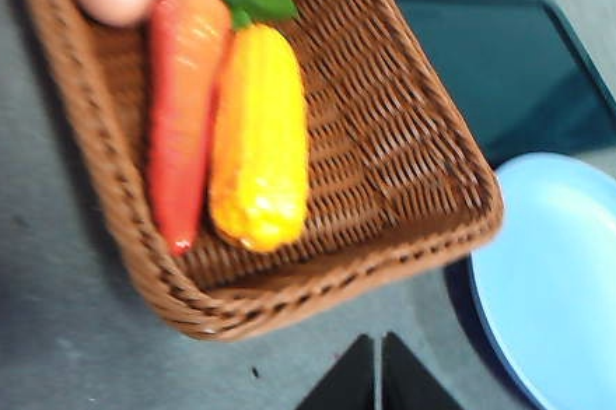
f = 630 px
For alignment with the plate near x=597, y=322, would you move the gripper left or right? right
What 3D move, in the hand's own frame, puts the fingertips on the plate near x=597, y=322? 14.4 cm right, 15.5 cm down and 26.4 cm forward
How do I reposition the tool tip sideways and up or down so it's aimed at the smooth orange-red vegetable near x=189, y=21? 9.5 cm left and 4.2 cm up
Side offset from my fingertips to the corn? 5.5 cm left
